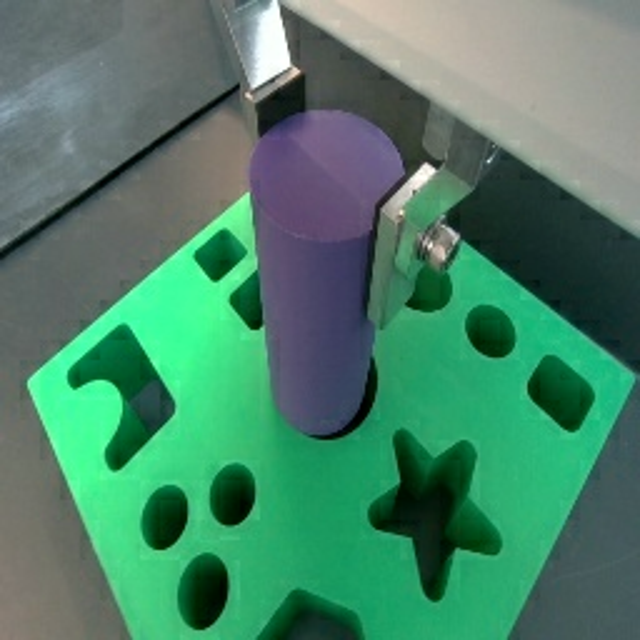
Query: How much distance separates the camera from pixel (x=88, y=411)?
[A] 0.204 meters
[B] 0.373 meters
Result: [A]
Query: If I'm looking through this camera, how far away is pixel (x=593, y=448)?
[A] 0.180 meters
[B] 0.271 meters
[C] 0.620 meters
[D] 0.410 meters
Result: [A]
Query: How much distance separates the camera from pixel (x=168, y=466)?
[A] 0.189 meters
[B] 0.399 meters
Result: [A]
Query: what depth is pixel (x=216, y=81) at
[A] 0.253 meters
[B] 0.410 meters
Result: [B]
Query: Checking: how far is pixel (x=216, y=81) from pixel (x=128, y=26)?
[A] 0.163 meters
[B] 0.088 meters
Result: [B]
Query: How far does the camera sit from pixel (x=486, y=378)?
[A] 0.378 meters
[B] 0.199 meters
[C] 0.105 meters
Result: [B]
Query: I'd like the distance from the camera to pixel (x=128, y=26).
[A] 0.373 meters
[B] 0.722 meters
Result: [A]
